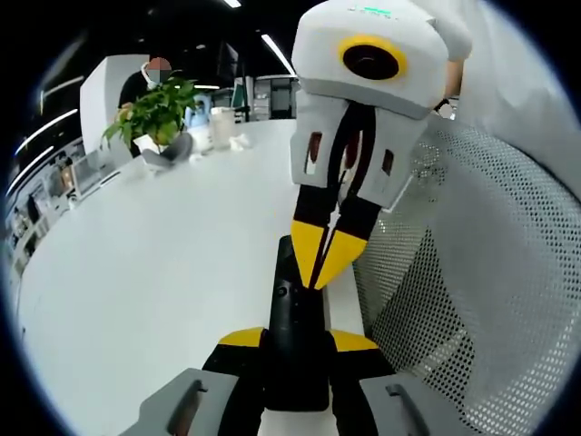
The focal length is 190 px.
I want to know how far the black remote at (295,319) is from pixel (201,207). In inches, please. Just the number. -> 8.9
camera to the black remote at (295,319) distance pls
In inches, please. Just the number. -> 4.8
What distance is pixel (256,87) from the camera at, in inches? Just the number. -> 195.1
in the picture how much farther away pixel (182,142) is than pixel (232,295)
In inches, please. Just the number. -> 12.5
Is pixel (153,301) farther from the camera than pixel (241,156)? -> no
What's the distance to pixel (357,320) from the camera position, in inches? Just the number. -> 5.2
How far is pixel (357,320) away from pixel (256,87), in inches? Just the number. -> 284.0
